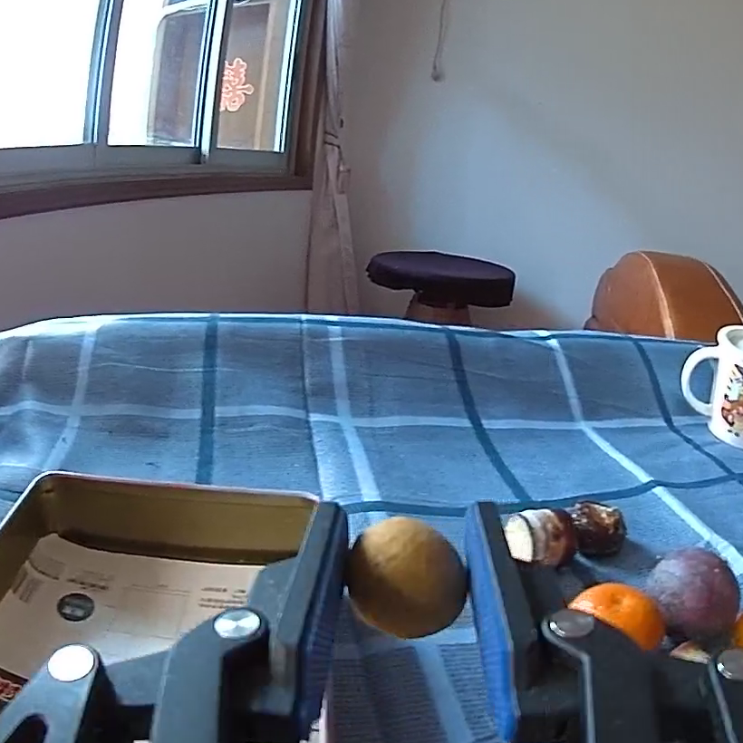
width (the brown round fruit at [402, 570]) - 2.6 centimeters
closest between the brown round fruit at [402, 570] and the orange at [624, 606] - the brown round fruit
